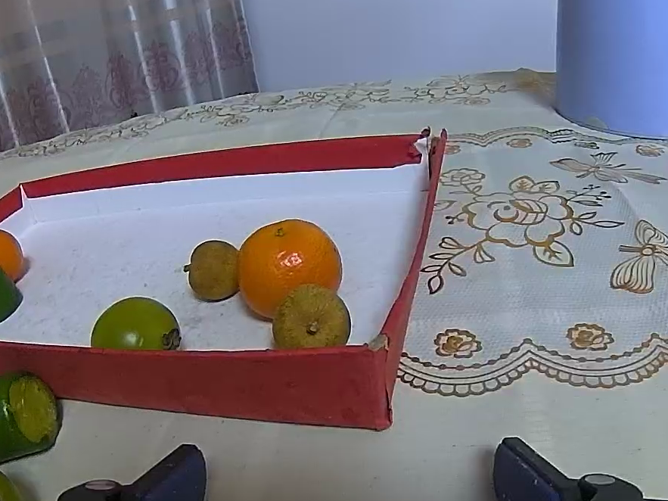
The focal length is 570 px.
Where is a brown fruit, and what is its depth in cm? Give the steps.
Pixel: (311, 318)
Edge pixels: (273, 318), (348, 313)
Size in the image = sqrt((348 - 273)**2 + (318 - 313)**2) = 75 px
True size ~ 2.7 cm
Depth = focal length * true size / size in the image = 570 * 2.7 / 75 = 20.5 cm
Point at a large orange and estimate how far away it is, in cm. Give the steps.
Pixel: (290, 253)
Edge pixels: (239, 283), (333, 244)
Size in the image = sqrt((333 - 239)**2 + (283 - 244)**2) = 102 px
True size ~ 4.2 cm
Depth = focal length * true size / size in the image = 570 * 4.2 / 102 = 23.5 cm
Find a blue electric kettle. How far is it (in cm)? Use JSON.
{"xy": [643, 58], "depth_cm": 35.8}
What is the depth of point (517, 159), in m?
0.36
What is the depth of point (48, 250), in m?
0.34
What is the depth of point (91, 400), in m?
0.21
